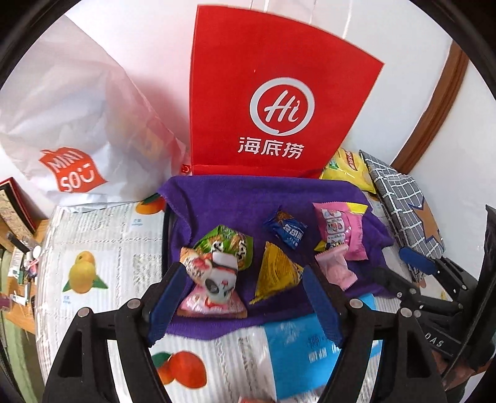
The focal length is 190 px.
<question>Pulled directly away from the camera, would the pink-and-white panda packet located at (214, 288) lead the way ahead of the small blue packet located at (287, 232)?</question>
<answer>no</answer>
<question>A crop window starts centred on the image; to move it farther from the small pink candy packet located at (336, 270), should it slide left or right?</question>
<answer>left</answer>
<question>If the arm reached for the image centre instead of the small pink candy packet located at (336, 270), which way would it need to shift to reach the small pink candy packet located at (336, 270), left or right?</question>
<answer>right</answer>
